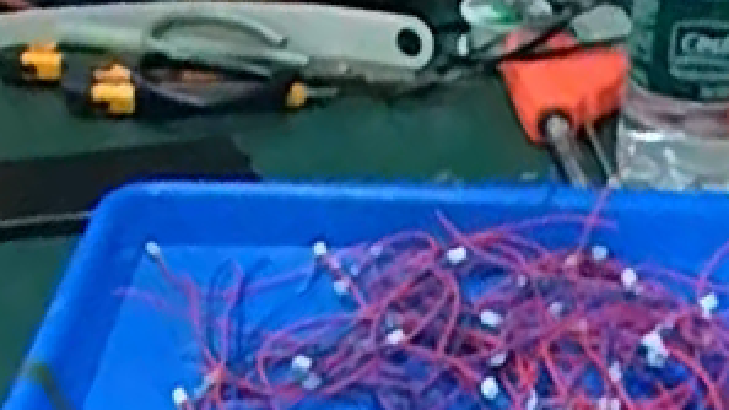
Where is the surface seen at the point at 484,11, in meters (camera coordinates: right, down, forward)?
(0.073, -0.117, 0.858)

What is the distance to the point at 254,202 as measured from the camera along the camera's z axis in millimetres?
675

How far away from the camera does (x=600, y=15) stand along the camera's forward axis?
0.82m

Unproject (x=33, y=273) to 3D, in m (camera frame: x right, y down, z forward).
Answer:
(-0.167, 0.035, 0.716)

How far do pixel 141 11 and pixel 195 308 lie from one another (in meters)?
0.30

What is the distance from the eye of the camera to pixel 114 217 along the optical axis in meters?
0.65

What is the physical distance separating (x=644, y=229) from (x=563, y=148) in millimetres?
98

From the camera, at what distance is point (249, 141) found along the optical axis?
2.598ft

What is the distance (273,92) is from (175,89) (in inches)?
2.23

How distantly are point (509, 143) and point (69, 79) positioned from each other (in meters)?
0.26

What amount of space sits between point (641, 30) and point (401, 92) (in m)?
0.18

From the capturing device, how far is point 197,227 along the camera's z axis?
67.2cm

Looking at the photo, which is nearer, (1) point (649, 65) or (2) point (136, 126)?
(1) point (649, 65)

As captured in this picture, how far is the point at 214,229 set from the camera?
0.67m

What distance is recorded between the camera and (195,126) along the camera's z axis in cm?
80.3

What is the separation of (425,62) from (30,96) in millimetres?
236

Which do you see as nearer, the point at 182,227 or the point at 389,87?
the point at 182,227

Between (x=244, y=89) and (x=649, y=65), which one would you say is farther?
(x=244, y=89)

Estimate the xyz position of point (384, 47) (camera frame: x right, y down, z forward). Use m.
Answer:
(0.011, -0.091, 0.817)

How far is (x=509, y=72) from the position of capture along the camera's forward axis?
2.642 feet

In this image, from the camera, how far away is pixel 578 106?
76.2 centimetres
